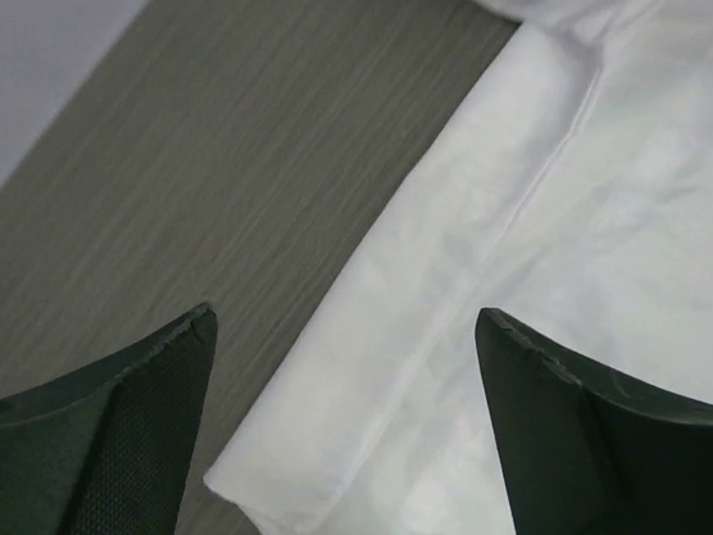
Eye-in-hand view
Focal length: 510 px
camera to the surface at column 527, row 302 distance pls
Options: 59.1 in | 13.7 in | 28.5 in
13.7 in
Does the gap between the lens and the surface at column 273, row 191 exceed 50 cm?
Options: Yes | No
No
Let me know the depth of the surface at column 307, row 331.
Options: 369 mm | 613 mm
369 mm
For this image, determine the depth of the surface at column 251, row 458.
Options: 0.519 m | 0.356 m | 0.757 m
0.356 m
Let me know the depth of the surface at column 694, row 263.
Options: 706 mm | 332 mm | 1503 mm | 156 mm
332 mm
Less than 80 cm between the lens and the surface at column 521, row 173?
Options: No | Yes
Yes
